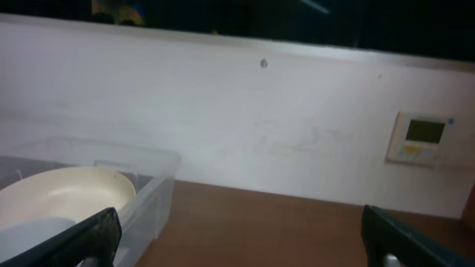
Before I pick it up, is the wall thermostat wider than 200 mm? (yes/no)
no

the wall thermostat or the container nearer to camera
the container

